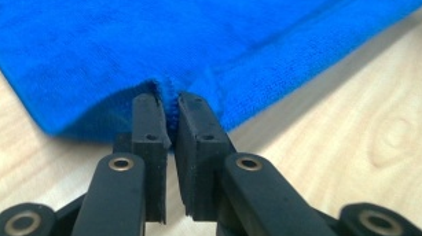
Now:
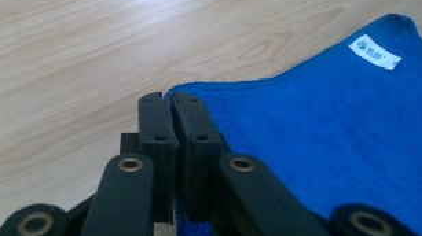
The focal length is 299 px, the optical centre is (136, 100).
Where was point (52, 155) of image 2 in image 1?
out of view
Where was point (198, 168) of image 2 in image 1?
on the gripper
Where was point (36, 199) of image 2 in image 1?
out of view
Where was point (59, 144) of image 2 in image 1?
out of view
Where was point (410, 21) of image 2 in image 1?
out of view
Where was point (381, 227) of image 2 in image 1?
on the gripper
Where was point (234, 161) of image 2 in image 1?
on the gripper
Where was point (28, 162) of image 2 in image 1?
out of view
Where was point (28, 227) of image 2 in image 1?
on the gripper
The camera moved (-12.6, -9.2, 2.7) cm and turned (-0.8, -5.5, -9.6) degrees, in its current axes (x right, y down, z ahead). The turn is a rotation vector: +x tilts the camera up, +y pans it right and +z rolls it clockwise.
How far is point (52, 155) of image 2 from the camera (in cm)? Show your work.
Same point in image 1: out of view, so can't triangulate
Estimated depth ≈ 18.4 cm
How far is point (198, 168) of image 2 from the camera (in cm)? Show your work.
Same point in image 1: it moves with the camera, so can't triangulate
Estimated depth ≈ 7.8 cm
